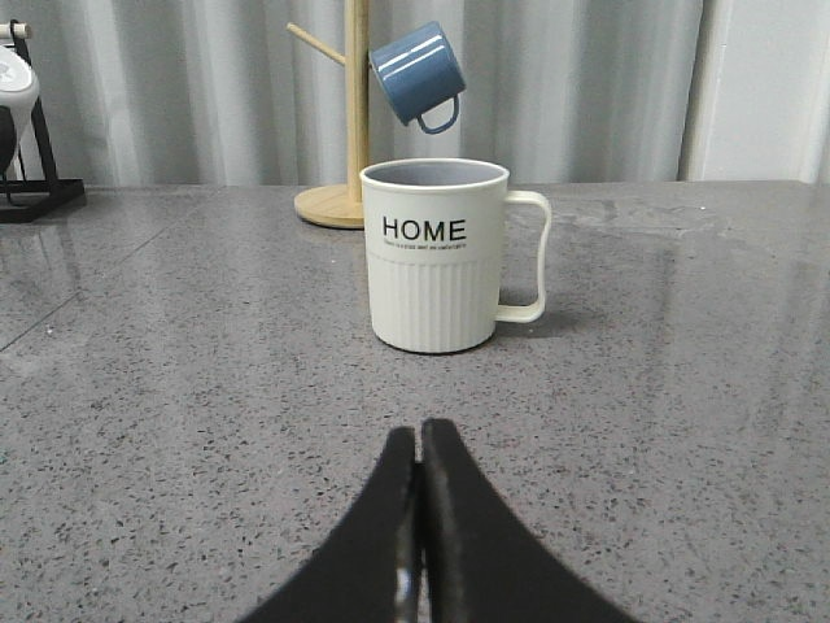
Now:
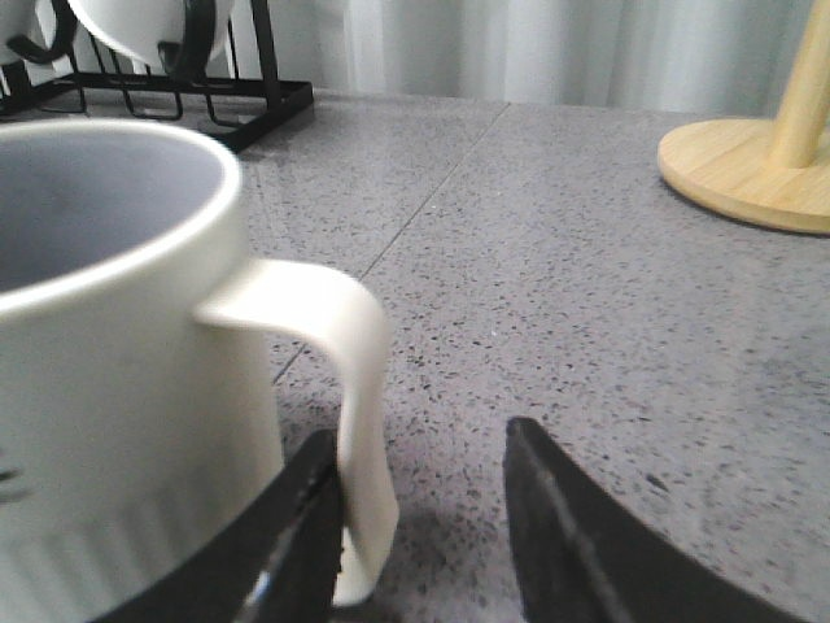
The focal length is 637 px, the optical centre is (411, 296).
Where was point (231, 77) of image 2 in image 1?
[20, 179]
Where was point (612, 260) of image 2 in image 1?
[257, 246]
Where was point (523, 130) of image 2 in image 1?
[229, 198]
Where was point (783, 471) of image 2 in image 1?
[296, 294]
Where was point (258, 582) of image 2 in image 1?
on the gripper
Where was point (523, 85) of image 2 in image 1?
[234, 175]
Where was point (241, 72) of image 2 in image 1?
[28, 176]
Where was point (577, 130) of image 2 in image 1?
[263, 197]
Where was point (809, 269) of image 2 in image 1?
[350, 241]
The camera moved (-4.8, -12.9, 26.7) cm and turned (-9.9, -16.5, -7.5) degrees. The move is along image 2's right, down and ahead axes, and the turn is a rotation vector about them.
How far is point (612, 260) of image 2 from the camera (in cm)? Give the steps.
Match in image 1: (257, 246)
Lens distortion: small
With the camera's turn undone = (257, 246) rotated by (9.9, 16.5, 7.5) degrees = (457, 127)
Disparity in x = 457 - 612 = -155 px
Pixels from centre = 457 - 411 = 46 px
Depth = (focal length * move right - pixels from centre * move ahead) / disparity = (637 * (-4.8) - 46 * 26.7) / (-155) = (-3057.6 - 1228.2) / (-155) = -4285.8 / (-155) = 27.7 cm
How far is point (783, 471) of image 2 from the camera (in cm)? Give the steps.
Match in image 1: (296, 294)
Lens distortion: small
With the camera's turn undone = (296, 294) rotated by (9.9, 16.5, 7.5) degrees = (489, 180)
Disparity in x = 489 - 783 = -294 px
Pixels from centre = 489 - 411 = 78 px
Depth = (focal length * move right - pixels from centre * move ahead) / disparity = (637 * (-4.8) - 78 * 26.7) / (-294) = (-3057.6 - 2082.6) / (-294) = -5140.2 / (-294) = 17.5 cm
